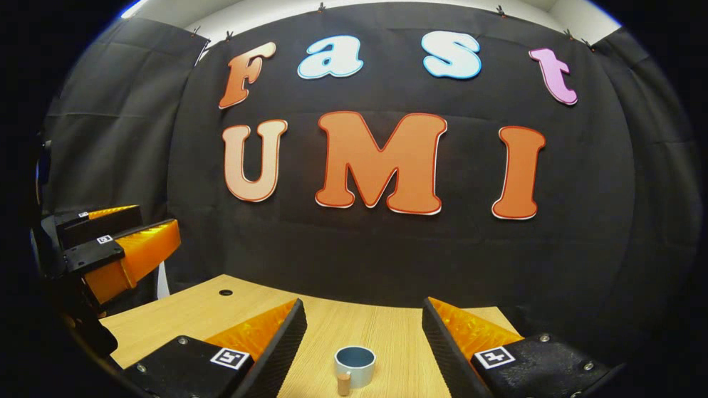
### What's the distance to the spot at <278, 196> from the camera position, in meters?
0.685 meters

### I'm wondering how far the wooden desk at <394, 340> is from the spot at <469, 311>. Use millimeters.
283 millimeters

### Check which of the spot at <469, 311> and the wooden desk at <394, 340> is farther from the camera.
The spot at <469, 311>

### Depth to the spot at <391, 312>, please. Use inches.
24.3 inches

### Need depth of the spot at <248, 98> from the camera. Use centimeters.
69.5 centimeters

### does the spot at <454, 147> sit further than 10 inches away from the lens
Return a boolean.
True

